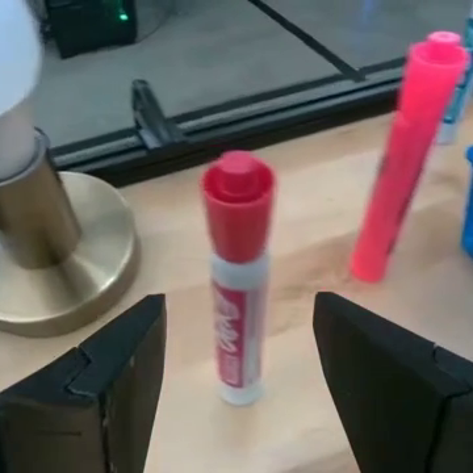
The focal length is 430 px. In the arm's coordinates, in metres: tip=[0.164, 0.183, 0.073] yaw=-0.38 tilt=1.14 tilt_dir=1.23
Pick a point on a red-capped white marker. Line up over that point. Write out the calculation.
Red-capped white marker: at (234, 284)
Spot straight below the gripper: (249, 441)
Offset right in the image ≈ -0.002 m
Offset up in the image ≈ 0.011 m
Image right, in the arm's axes = (cos(yaw), sin(yaw)) = (cos(-0.38), sin(-0.38)) = (0.929, -0.371)
Image up, in the arm's axes = (-sin(yaw), cos(yaw)) = (0.371, 0.929)
Move = offset right × image right + offset up × image up = -0.002 × (0.929, -0.371) + 0.011 × (0.371, 0.929) = (0.002, 0.011) m
New position = tip + move = (0.164, 0.183) + (0.002, 0.011) = (0.166, 0.194) m
Distance to move = √(0.002² + 0.011²) = 0.011 m
Already lined up (within 0.02 m)? 0.011 < 0.02, so yes
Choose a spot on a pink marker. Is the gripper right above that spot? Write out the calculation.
Pink marker: at (397, 157)
Spot straight below the gripper: (249, 441)
Offset right in the image ≈ 0.064 m
Offset up in the image ≈ 0.075 m
Image right, in the arm's axes = (cos(yaw), sin(yaw)) = (cos(-0.38), sin(-0.38)) = (0.929, -0.371)
Image up, in the arm's axes = (-sin(yaw), cos(yaw)) = (0.371, 0.929)
Move = offset right × image right + offset up × image up = 0.064 × (0.929, -0.371) + 0.075 × (0.371, 0.929) = (0.087, 0.046) m
New position = tip + move = (0.164, 0.183) + (0.087, 0.046) = (0.251, 0.229) m
Distance to move = √(0.087² + 0.046²) = 0.098 m
Lined up (within 0.02 m)? 0.098 ≥ 0.02, so no
